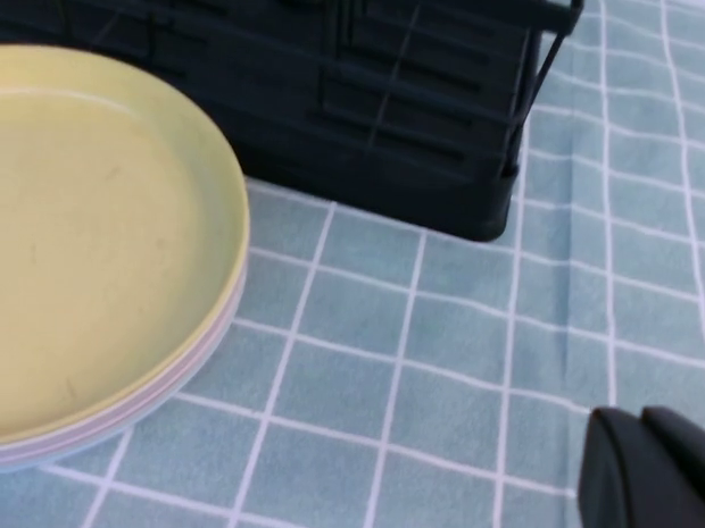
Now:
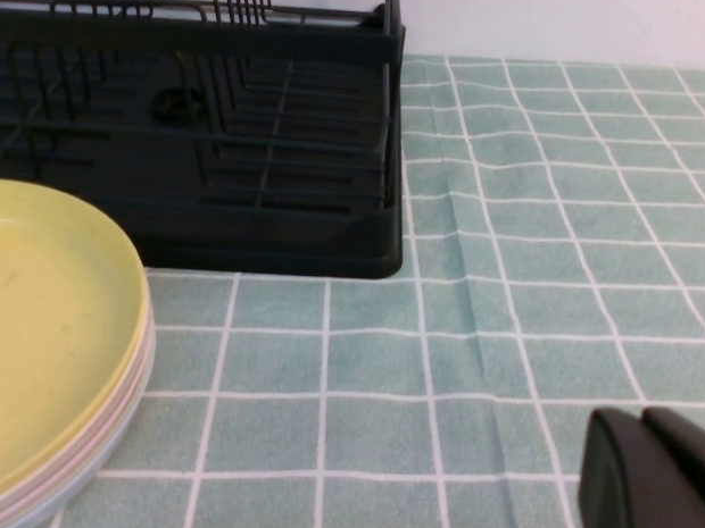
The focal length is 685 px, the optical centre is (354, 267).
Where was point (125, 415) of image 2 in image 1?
[209, 349]
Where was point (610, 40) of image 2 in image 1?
out of view
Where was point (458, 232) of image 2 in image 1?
[572, 206]
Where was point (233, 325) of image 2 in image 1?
[321, 262]
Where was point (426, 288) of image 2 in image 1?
[524, 265]
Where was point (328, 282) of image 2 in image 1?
[424, 233]
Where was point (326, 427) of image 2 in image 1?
[397, 397]
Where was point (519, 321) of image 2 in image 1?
[614, 324]
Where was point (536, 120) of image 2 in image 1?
[683, 84]
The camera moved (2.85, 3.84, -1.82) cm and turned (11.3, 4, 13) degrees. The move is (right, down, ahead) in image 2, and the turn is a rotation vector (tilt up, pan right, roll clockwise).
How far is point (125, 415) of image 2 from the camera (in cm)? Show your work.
In image 1: (209, 349)
Lens distortion: small
With the camera's turn undone = (209, 349) rotated by (-11.3, -4, -13) degrees = (190, 532)
Shift in y = 532 - 415 = 117 px
Pixels from centre = 532 - 267 = 265 px
Depth = (focal length × move down - pixels from centre × move ahead) / shift = (685 × 3.84 - 265 × (-1.82)) / 117 = (2630.4 - (-482.3)) / 117 = 3112.7 / 117 = 26.6 cm
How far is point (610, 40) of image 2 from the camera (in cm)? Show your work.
In image 1: out of view, so can't triangulate
Estimated depth ≈ 60.1 cm
